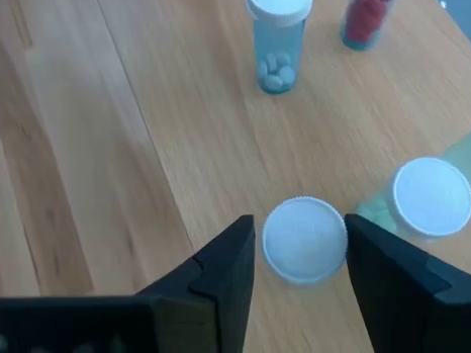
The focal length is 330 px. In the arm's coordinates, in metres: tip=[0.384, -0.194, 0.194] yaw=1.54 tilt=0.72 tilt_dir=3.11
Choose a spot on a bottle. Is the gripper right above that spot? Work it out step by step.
Bottle: at (305, 239)
Spot straight below the gripper: (305, 226)
Offset right in the picture ≈ -0.002 m
Offset up in the picture ≈ -0.006 m
Picture right, in the arm's axes = (cos(yaw), sin(yaw)) = (cos(1.54), sin(1.54)) = (0.031, 1.000)
Picture up, in the arm's axes = (-sin(yaw), cos(yaw)) = (-1.000, 0.031)
Move = offset right × picture right + offset up × picture up = -0.002 × (0.031, 1.000) + (-0.006) × (-1.000, 0.031) = (0.006, -0.002) m
New position = tip + move = (0.384, -0.194) + (0.006, -0.002) = (0.390, -0.196) m
Distance to move = √(0.006² + (-0.002)²) = 0.006 m
Lined up (within 0.02 m)? 0.006 < 0.02, so yes
